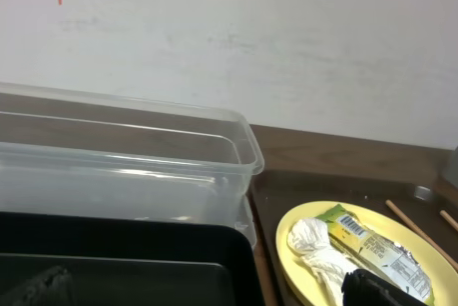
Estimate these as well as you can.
Cutting the print down the middle and keeping only the left piece, would you still have most of the yellow plate at (453, 302)?

no

Suppose a robot must pull the yellow plate at (453, 302), not push it, so it lines up with the image centre. Which side of the yellow plate at (453, 302) should the gripper hold, left or right?

left

